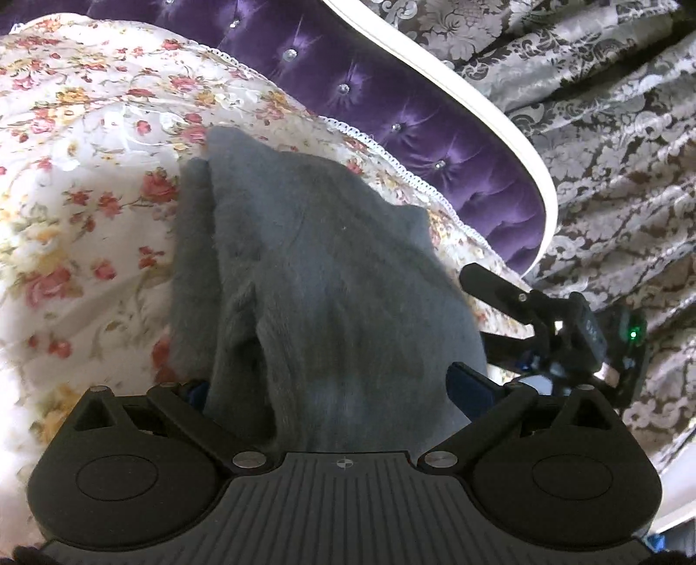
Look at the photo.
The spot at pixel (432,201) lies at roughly 451 mm from the camera.
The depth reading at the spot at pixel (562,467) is 49 mm.
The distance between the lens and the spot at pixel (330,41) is 328 mm.
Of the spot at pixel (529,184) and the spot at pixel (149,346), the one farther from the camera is the spot at pixel (529,184).
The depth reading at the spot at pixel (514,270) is 637 mm.
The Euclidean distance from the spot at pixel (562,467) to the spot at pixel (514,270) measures 677 mm.
